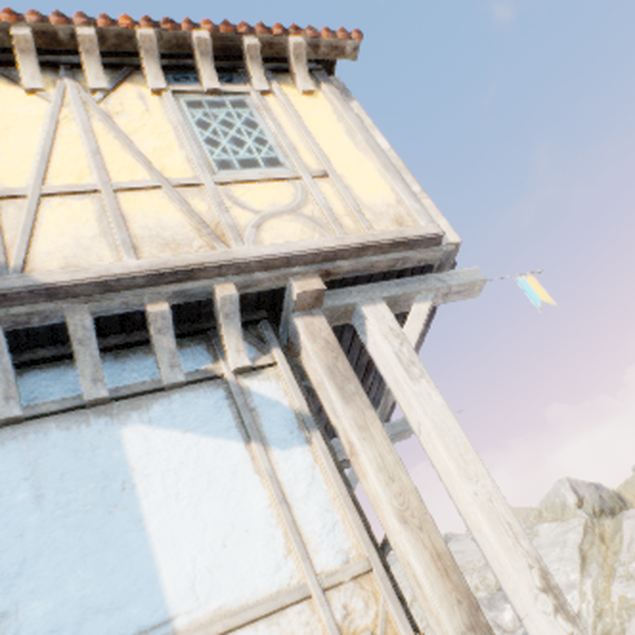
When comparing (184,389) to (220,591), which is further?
(184,389)

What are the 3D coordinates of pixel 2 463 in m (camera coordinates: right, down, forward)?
(-1.92, 0.93, 4.22)

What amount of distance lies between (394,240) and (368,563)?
8.90 ft

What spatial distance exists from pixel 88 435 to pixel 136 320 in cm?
94

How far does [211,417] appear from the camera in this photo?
4636mm

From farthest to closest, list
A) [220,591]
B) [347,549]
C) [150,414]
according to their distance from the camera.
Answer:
[150,414], [347,549], [220,591]

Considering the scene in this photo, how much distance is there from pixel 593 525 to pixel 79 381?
37.2 metres

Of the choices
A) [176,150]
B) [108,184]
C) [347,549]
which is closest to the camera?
[347,549]

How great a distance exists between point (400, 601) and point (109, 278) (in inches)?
116

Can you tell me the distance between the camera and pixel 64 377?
4.71 meters

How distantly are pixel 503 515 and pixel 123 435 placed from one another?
2.71m

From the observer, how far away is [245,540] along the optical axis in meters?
4.04

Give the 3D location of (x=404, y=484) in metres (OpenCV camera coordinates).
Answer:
(0.64, 1.18, 4.23)

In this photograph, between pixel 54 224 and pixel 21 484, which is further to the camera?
pixel 54 224

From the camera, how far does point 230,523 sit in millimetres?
4107

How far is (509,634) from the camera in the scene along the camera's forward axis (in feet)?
107

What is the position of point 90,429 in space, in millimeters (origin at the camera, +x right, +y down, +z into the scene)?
(-1485, 771, 4455)

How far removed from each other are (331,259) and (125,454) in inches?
86.1

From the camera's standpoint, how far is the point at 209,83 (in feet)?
21.3

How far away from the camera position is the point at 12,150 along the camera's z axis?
5404 millimetres

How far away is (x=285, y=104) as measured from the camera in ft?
21.6

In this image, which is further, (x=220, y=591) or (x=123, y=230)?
(x=123, y=230)

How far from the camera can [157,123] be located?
6.01 metres
